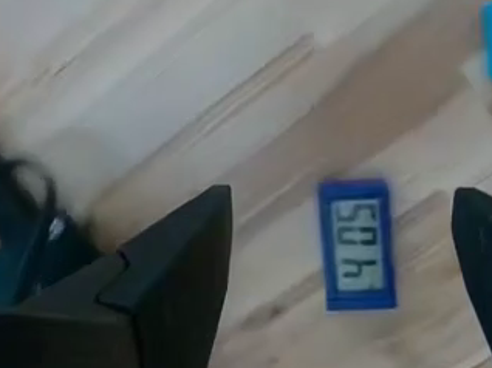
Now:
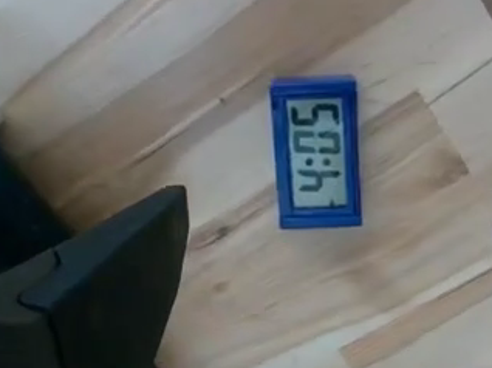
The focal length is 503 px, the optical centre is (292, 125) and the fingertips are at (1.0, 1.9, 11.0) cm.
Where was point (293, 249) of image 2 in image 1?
[338, 328]
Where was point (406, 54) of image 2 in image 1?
[430, 160]
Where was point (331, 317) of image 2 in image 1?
out of view
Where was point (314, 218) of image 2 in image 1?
[356, 301]
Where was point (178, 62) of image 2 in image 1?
[239, 168]
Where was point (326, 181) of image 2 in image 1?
[365, 268]
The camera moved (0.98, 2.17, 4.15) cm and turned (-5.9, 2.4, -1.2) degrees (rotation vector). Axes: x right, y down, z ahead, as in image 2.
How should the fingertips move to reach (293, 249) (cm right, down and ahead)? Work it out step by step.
Same point in image 1: (338, 328)
Lens distortion: small, but there's too little parallax to triangulate reliably
Depth by eye ≈ 22.7 cm
Right of the camera = (x − centre x) × depth ÷ focal length = (293 − 292) × 22.7 ÷ 503 = 0.0 cm
Down from the camera = (y − centre y) × depth ÷ focal length = (249 − 125) × 22.7 ÷ 503 = 5.6 cm
From the fingertips = (right, down, depth) − fingertips = (0.0, 5.6, 22.7) − (1.0, 1.9, 11.0) = (-1.0, 3.7, 11.7) cm
Between the fingers? no
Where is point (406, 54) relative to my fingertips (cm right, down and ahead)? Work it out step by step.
Same point in image 1: (430, 160)
Lens distortion: small
Corrected for the turn = (430, 160) rotated by (5.9, -2.4, 1.2) degrees = (407, 111)
Disparity in y = 111 − 54 = 57 px
Pixels from centre = 111 − 125 = -14 px
Depth = (focal length × move down − pixels from centre × move ahead) ÷ disparity = (503 × 2.17 − (-14) × 4.15) ÷ 57 = (1091.51 − (-58.1)) ÷ 57 = 1149.61 ÷ 57 = 20.2 cm
Right of the camera = (x − centre x) × depth ÷ focal length = (406 − 292) × 20.2 ÷ 503 = 4.6 cm
Down from the camera = (y − centre y) × depth ÷ focal length = (54 − 125) × 20.2 ÷ 503 = -2.9 cm
From the fingertips = (right, down, depth) − fingertips = (4.6, -2.9, 20.2) − (1.0, 1.9, 11.0) = (3.6, -4.8, 9.2) cm
Between the fingers? no
